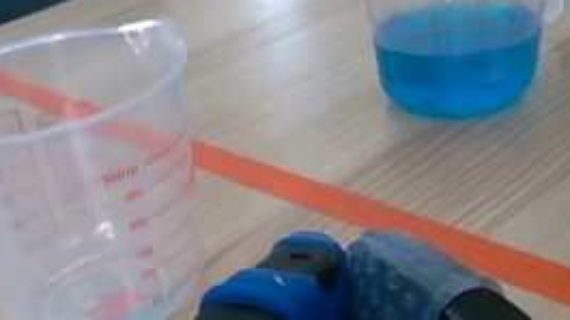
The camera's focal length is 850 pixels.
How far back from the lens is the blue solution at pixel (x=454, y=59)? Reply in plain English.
The depth of the blue solution at pixel (x=454, y=59) is 37.9 centimeters.
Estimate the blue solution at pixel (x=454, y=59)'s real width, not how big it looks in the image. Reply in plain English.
The estimated width of the blue solution at pixel (x=454, y=59) is 7.3 centimeters.
